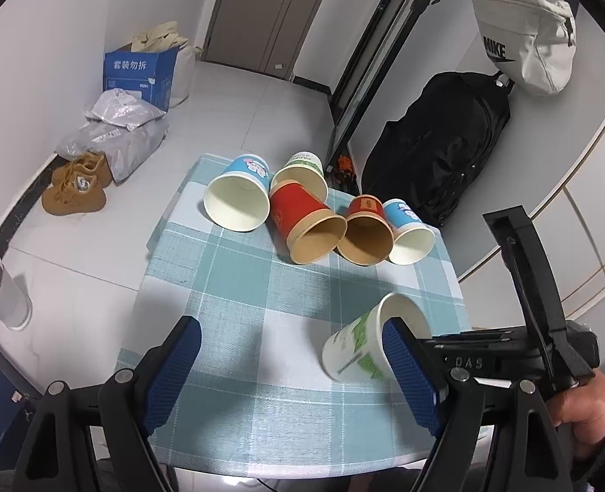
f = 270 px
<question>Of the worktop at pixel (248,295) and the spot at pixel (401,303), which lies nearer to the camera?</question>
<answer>The spot at pixel (401,303) is the nearer one.</answer>
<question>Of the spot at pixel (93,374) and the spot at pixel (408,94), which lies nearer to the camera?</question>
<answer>The spot at pixel (93,374) is the nearer one.</answer>
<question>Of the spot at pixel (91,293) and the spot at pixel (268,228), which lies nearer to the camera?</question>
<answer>The spot at pixel (268,228) is the nearer one.</answer>
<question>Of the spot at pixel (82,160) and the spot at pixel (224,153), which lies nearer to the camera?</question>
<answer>The spot at pixel (82,160) is the nearer one.</answer>
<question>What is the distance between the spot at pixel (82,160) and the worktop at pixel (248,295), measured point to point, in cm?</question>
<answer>I get 85.9 cm.</answer>
